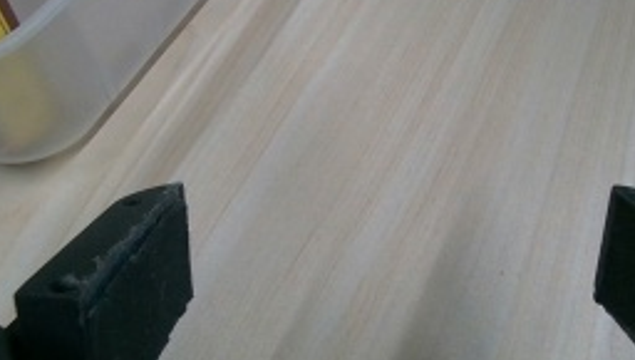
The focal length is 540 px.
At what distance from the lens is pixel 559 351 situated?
137 mm

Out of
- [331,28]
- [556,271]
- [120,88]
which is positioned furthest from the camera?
[331,28]

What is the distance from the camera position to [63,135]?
0.517 ft

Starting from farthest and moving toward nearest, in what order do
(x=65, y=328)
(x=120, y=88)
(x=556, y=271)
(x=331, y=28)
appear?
(x=331, y=28) > (x=120, y=88) > (x=556, y=271) > (x=65, y=328)

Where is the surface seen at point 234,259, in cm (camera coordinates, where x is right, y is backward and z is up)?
(-2.3, -15.0, -2.2)

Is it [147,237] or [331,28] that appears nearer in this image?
[147,237]

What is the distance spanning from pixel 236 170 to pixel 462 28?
9.7 centimetres

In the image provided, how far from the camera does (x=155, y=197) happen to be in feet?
0.286

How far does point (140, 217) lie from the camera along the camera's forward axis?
0.266 ft

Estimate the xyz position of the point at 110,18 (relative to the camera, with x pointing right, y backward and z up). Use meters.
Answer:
(-0.056, -0.149, 0.044)

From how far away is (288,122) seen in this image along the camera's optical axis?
0.566 feet

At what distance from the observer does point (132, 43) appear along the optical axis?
16.5 centimetres

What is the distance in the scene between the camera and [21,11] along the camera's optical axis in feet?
0.454

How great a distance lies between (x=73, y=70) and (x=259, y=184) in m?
0.058

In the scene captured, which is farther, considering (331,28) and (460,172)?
(331,28)

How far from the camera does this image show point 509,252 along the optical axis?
151 millimetres

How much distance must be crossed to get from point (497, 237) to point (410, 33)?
0.266ft

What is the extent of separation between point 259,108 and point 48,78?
0.061 m

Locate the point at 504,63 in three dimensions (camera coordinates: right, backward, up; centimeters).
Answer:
(6.6, -18.5, 4.1)

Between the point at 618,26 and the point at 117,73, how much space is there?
0.580 ft

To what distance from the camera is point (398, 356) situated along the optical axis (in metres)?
0.137

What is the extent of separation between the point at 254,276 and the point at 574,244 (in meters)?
0.092

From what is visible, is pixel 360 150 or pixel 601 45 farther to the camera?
pixel 601 45
